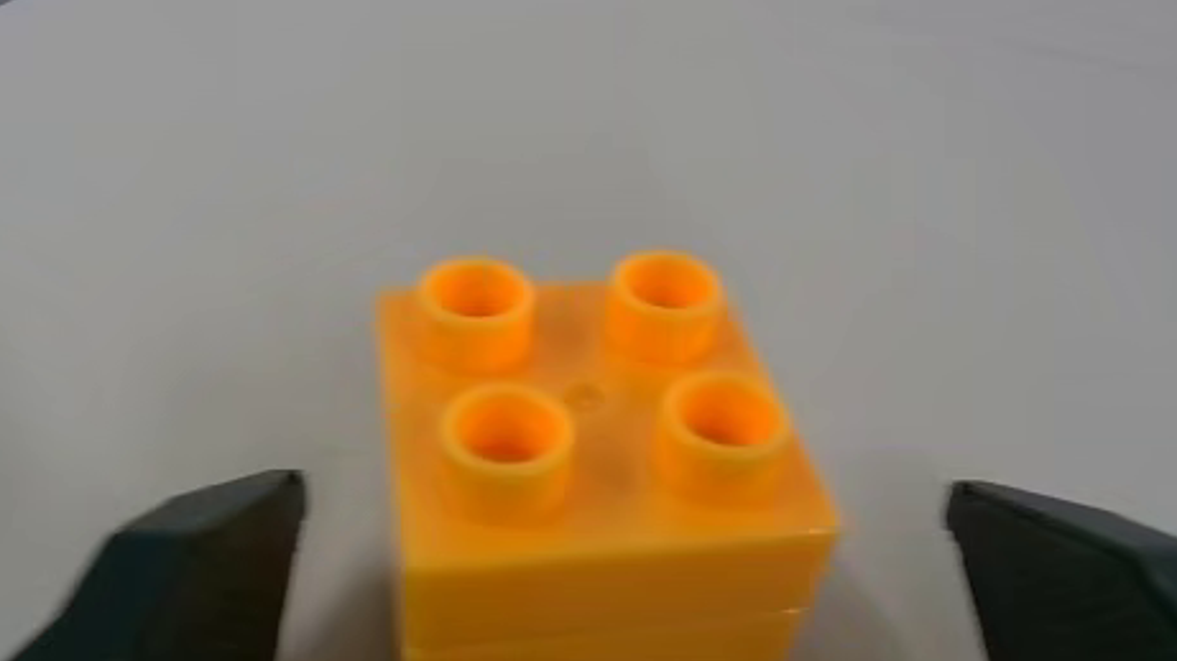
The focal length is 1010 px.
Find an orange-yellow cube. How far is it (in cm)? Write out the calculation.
Pixel: (601, 547)
Edges: (398, 544), (834, 517)
Apparent size = √((834 − 398)² + (544 − 517)²) = 437 px
Real size ≈ 3.4 cm
Distance from the camera = focal length × real size ÷ apparent size = 1010 × 3.4 ÷ 437 = 7.9 cm
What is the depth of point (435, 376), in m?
0.09
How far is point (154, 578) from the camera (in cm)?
6.9
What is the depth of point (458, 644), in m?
0.08
